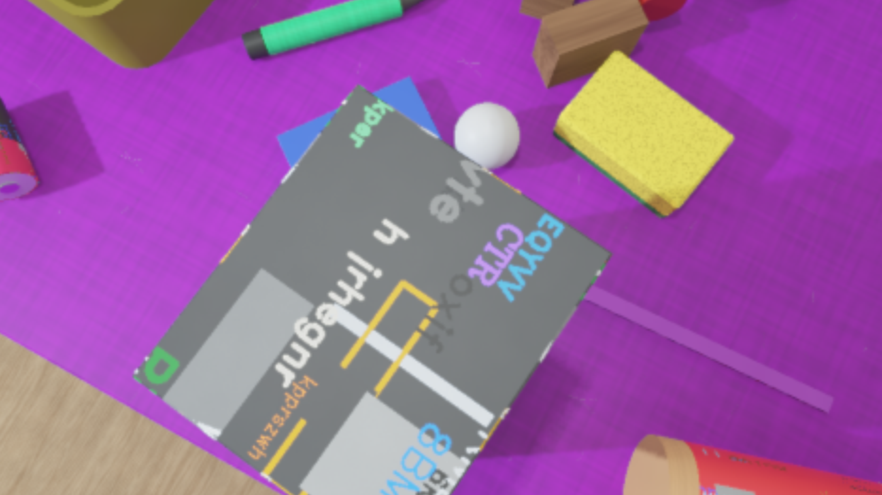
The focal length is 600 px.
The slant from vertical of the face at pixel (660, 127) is 90 deg.
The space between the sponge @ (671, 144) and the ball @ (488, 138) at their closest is 2.6 cm.
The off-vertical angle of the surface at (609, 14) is 90 deg.
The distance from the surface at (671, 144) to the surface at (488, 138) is 11.2 cm.
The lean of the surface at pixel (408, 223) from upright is 90 deg.
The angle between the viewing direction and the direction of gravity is 13 deg.
